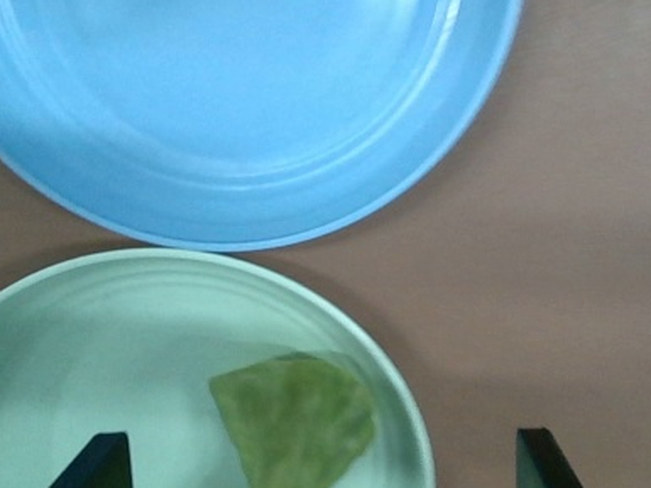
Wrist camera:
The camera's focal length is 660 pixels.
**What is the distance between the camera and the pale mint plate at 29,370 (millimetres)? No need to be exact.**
251 millimeters.

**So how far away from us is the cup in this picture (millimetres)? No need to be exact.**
The camera can't see the cup from here.

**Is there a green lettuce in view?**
Yes.

